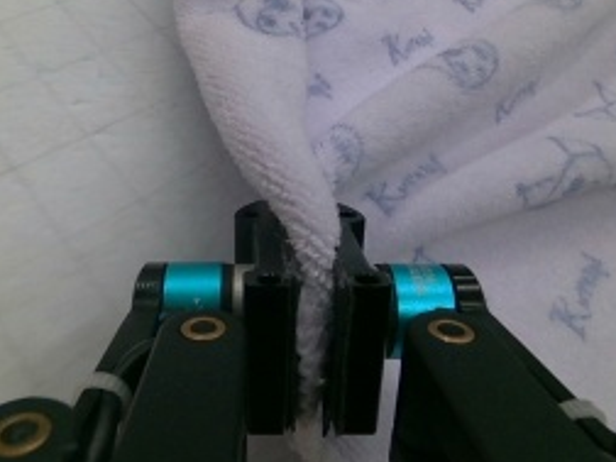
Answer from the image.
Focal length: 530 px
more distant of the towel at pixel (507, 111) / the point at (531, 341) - The towel at pixel (507, 111).
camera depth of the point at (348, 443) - 8.8 cm.
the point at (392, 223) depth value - 12.1 cm.
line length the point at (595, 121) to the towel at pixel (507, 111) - 3.0 cm.
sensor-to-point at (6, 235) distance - 10.7 cm.
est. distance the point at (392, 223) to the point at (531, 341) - 3.7 cm.
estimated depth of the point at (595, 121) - 17.3 cm.
